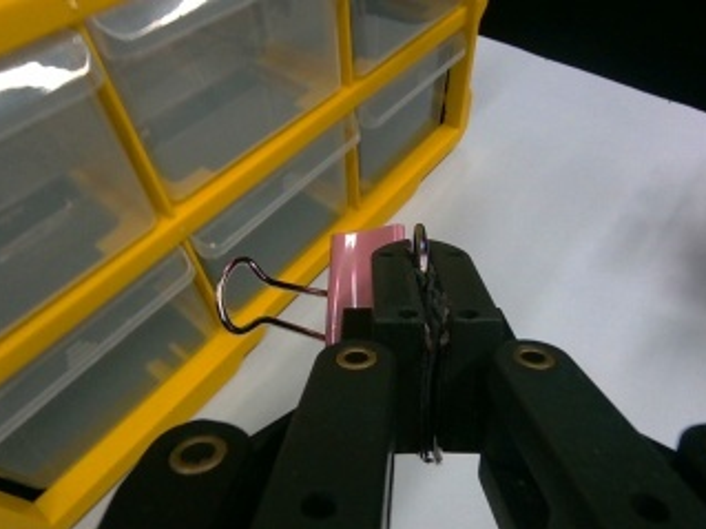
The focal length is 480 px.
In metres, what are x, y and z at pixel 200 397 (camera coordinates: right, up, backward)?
(-0.086, -0.075, -0.275)

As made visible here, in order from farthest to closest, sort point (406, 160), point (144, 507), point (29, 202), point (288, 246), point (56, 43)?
point (406, 160) → point (288, 246) → point (29, 202) → point (56, 43) → point (144, 507)

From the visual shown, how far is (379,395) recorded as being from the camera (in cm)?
6.5

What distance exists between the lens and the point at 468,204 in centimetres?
37.1

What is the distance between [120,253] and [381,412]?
167 mm

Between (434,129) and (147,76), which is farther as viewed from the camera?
(434,129)

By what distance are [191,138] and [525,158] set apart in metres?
0.296

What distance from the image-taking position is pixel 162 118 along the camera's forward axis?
0.601ft

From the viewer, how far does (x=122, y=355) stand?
0.755 feet

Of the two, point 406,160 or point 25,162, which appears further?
point 406,160

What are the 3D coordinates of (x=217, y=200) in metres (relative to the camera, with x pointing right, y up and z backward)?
(-0.061, 0.029, -0.220)

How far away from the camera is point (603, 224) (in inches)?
13.91

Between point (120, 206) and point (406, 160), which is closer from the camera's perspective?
point (120, 206)

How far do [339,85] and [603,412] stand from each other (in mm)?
231

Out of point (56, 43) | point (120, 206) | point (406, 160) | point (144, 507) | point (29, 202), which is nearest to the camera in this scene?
point (144, 507)

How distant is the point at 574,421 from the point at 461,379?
0.079ft

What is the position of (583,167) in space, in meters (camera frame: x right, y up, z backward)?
(0.192, 0.081, -0.392)

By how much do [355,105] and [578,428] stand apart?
9.40 inches

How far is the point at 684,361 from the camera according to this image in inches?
11.20

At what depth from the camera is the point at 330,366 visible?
7.2 cm

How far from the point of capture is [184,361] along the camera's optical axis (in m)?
0.271

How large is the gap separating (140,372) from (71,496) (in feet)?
0.209

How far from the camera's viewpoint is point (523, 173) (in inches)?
15.38
